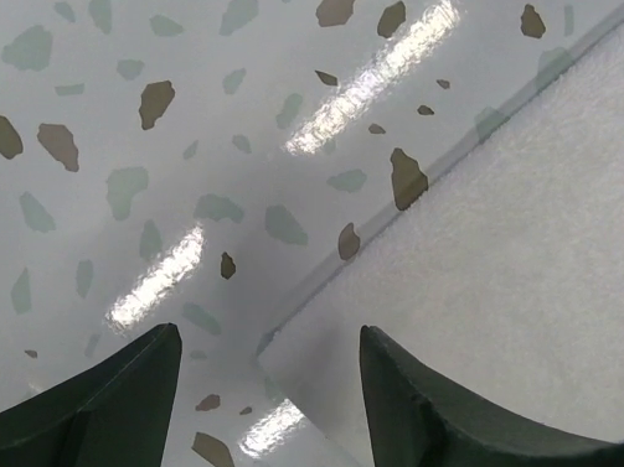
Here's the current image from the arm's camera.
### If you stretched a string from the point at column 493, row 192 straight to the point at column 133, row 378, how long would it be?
147 mm

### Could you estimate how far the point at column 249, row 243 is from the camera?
188 mm

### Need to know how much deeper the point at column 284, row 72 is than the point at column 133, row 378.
80 mm

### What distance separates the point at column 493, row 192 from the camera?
189 mm

